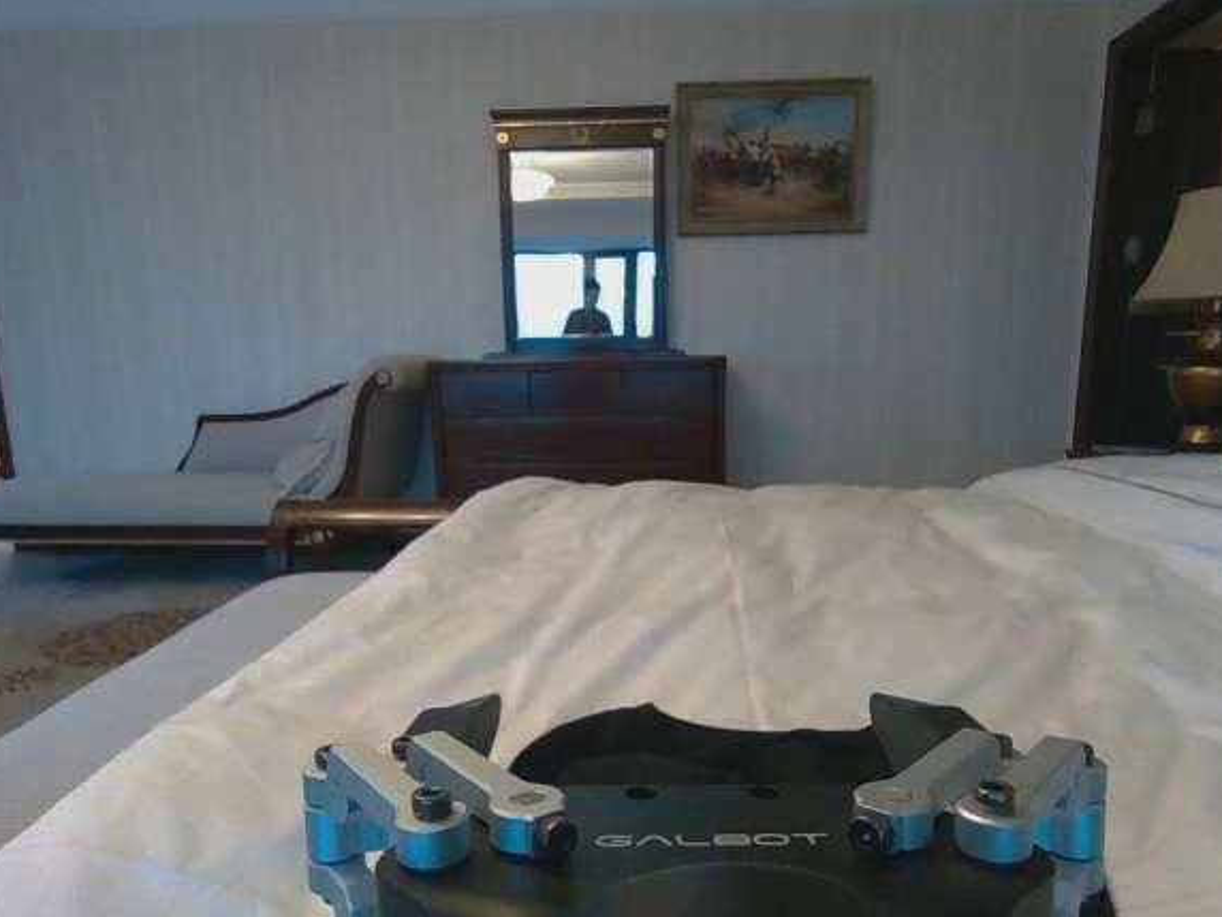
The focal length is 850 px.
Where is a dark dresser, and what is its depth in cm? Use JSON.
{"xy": [582, 417], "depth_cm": 326.8}
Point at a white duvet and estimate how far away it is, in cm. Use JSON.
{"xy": [1129, 603], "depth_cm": 92.7}
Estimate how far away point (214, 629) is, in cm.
147.6
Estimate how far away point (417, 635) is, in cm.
85.7
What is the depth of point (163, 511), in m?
3.176
